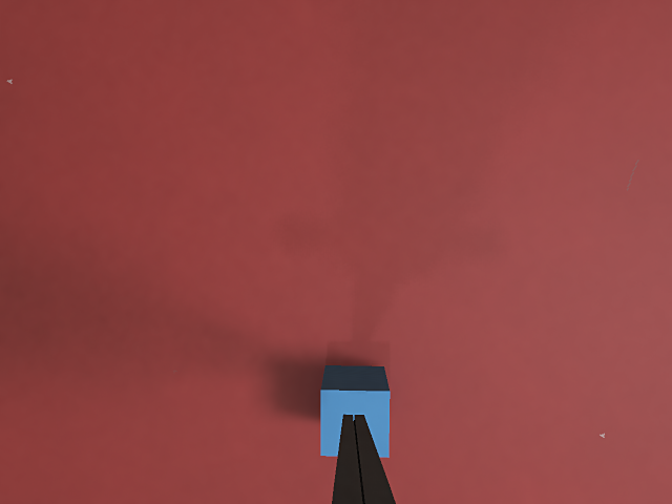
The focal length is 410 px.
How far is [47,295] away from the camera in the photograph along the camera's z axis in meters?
0.212

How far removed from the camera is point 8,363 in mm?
215

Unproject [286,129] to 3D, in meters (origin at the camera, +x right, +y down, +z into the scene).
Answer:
(-0.025, -0.060, 0.200)

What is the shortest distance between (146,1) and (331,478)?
25.8 centimetres

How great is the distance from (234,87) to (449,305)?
15.2 centimetres

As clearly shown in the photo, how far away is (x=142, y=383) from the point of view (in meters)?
0.214

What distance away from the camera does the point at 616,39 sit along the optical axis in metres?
0.191

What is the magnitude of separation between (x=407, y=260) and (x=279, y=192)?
0.238ft

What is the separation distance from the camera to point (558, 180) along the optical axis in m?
0.197

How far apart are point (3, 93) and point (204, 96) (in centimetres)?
10.2

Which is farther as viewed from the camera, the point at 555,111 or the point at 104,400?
the point at 104,400

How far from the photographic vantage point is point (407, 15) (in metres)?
0.194

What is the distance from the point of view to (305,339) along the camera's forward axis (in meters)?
0.208

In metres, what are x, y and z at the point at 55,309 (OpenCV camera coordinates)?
(-0.147, 0.030, 0.212)

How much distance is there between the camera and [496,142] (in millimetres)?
197
